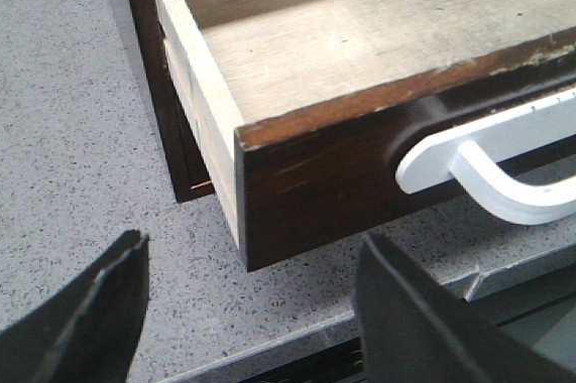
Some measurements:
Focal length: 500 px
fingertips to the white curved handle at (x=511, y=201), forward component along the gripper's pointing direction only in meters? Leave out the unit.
0.042
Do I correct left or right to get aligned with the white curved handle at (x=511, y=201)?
right
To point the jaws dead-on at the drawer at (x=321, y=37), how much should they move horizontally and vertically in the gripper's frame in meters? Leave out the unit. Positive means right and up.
[0.041, 0.020]
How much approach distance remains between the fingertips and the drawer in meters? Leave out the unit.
0.183
